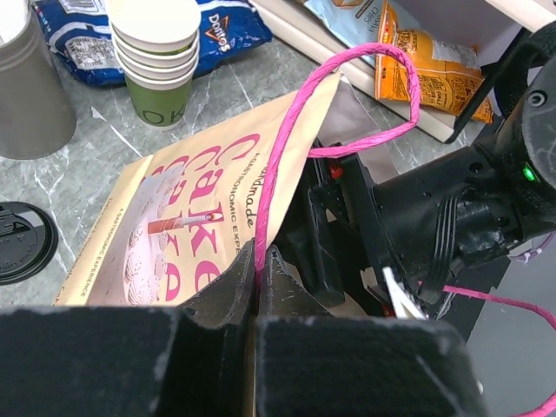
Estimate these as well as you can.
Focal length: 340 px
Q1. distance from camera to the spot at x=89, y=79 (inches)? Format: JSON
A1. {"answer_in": 16.3}

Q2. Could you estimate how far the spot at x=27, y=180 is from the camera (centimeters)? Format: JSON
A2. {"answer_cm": 38.8}

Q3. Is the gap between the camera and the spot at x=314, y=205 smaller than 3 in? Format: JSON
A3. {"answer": false}

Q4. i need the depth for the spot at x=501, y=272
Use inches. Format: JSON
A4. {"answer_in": 21.0}

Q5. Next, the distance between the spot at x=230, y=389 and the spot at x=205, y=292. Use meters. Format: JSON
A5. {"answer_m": 0.030}

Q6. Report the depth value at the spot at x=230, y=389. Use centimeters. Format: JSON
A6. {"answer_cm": 6.4}

